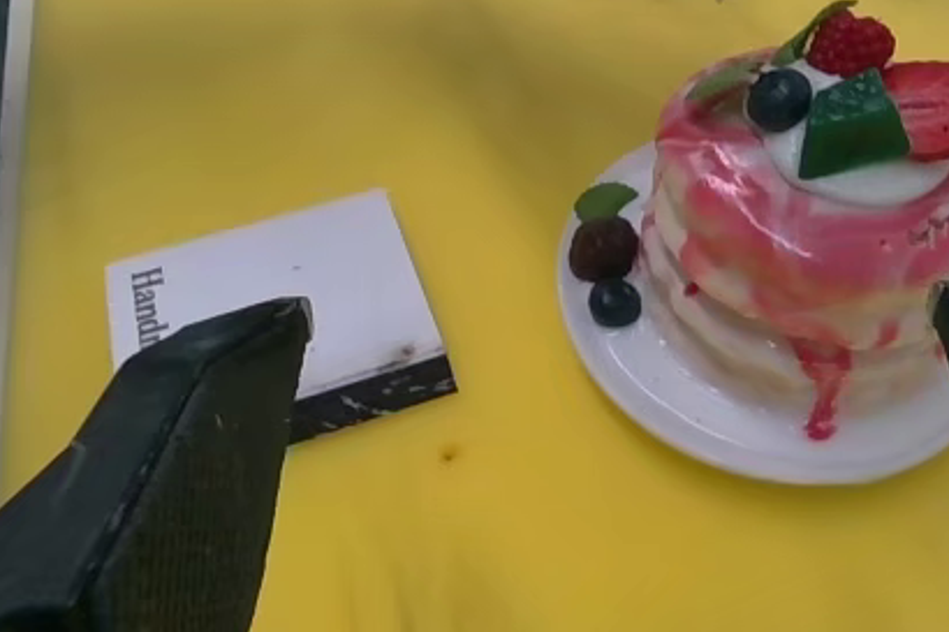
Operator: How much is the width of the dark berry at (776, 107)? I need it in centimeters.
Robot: About 1.4 cm
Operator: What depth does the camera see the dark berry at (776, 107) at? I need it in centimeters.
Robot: About 20.4 cm
